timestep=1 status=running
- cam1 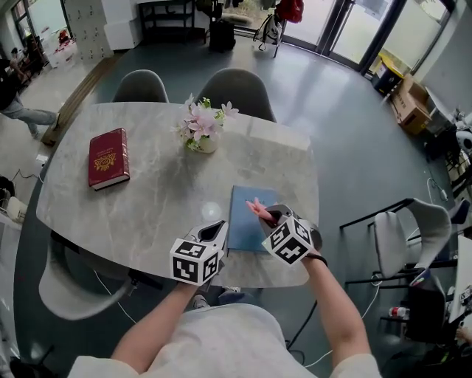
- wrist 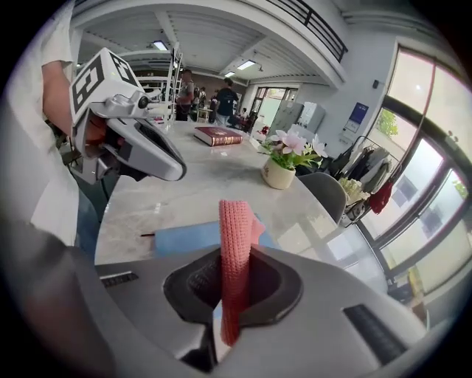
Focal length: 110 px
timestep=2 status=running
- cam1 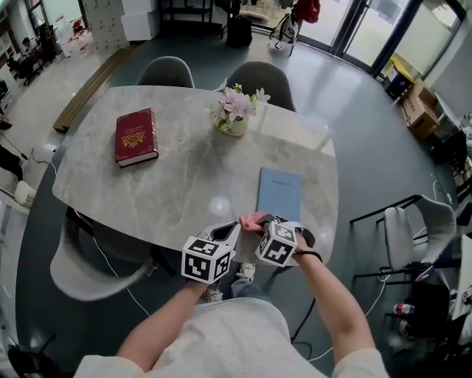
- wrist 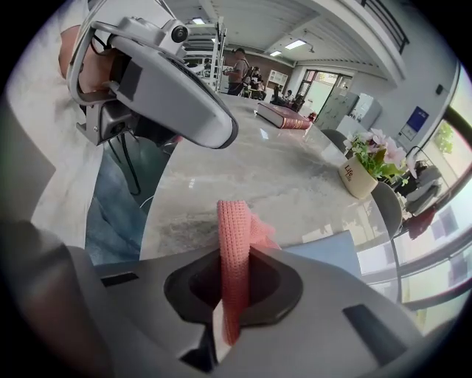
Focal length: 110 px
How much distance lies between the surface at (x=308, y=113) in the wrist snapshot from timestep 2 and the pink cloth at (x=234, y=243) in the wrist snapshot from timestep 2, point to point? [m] 5.256
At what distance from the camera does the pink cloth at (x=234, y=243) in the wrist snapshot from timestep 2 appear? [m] 0.073
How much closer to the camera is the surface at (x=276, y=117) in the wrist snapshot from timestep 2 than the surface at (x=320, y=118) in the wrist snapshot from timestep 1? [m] 1.837
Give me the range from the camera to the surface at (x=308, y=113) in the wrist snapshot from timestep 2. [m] 3.424
